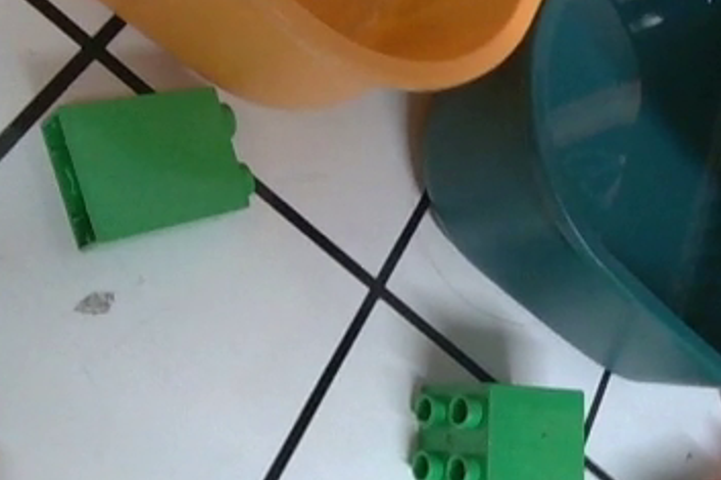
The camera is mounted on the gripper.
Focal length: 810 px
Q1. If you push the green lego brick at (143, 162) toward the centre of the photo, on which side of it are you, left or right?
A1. Left

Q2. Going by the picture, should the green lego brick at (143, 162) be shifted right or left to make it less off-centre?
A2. Right

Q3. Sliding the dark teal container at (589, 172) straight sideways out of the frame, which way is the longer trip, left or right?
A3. Left

